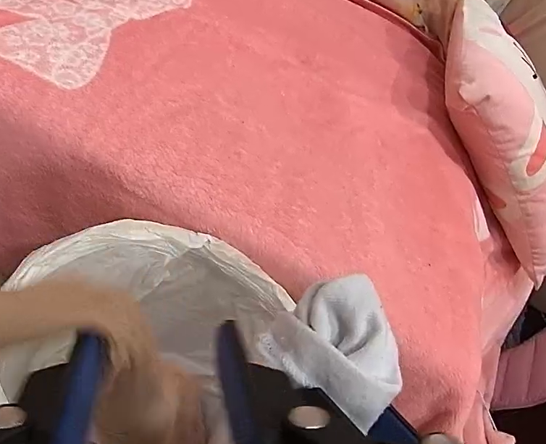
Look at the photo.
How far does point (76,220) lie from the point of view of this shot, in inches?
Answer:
13 in
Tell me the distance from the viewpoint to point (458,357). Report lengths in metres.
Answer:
0.38 m
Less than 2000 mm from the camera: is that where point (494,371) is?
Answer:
Yes
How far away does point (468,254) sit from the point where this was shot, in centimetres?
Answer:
47 cm
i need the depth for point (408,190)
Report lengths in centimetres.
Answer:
47 cm
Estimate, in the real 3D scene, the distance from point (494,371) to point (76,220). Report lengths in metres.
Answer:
0.78 m
